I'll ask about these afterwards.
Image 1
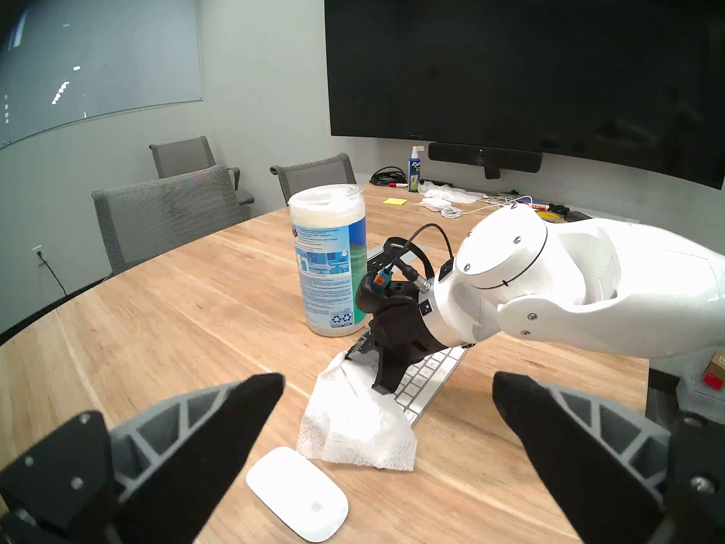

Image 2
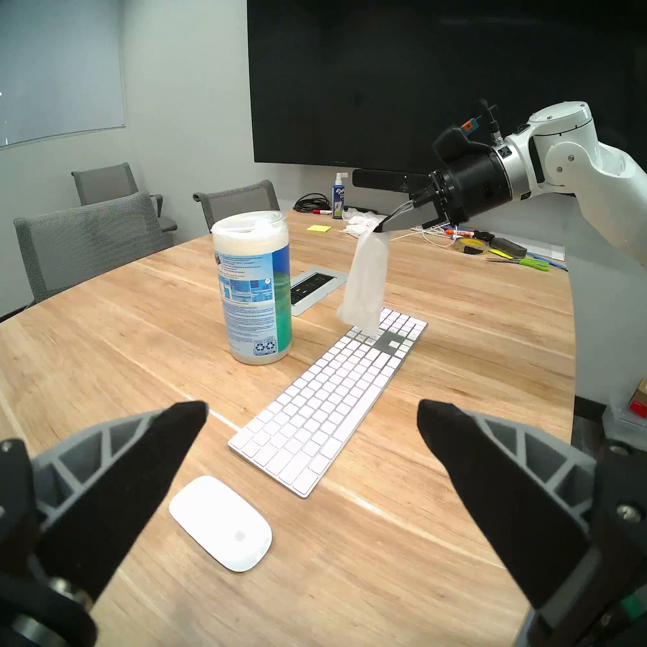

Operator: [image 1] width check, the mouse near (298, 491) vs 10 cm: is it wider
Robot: nope
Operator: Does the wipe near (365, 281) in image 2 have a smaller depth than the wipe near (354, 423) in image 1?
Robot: nope
